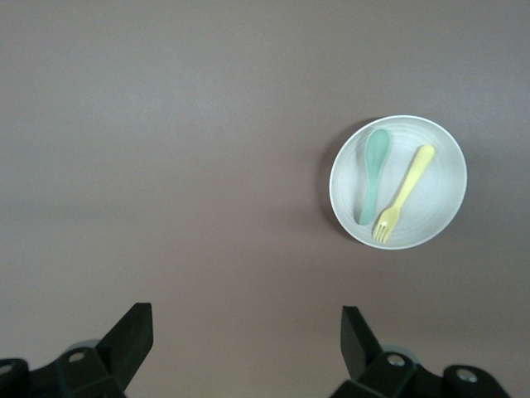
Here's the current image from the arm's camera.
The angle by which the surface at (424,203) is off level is 2°.
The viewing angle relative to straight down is 12°.
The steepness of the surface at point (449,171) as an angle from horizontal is 33°.
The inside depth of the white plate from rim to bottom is 2.2 cm.
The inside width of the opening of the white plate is 19.2 cm.
